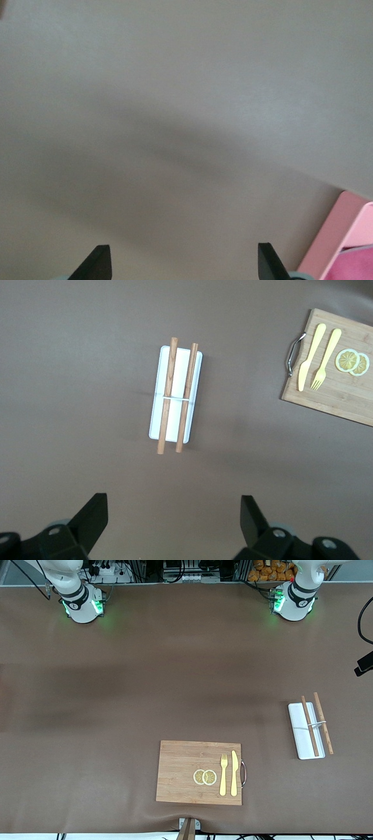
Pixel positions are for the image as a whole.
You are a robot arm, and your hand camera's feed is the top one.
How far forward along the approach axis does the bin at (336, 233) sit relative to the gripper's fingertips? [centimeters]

27.2 centimeters or so.

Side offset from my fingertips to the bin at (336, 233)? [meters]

Looks like 0.257 meters right.

